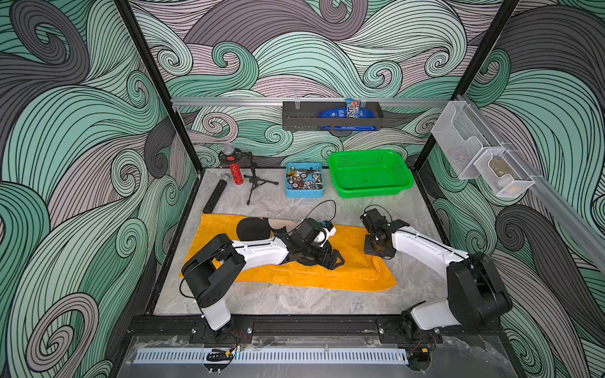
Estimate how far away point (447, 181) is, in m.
1.037
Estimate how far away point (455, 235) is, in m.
0.980
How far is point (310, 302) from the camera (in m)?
0.808
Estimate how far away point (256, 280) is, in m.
0.851
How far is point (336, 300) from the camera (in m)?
0.817
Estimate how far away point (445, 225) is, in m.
1.049
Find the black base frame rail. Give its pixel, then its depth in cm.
(388, 327), 73.3 cm
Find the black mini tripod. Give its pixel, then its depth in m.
(255, 181), 1.093 m
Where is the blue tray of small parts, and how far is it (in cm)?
(305, 180), 117.3 cm
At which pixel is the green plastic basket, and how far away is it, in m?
(372, 173), 1.197 m
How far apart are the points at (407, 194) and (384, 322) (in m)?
0.610
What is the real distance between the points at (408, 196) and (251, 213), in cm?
76.0
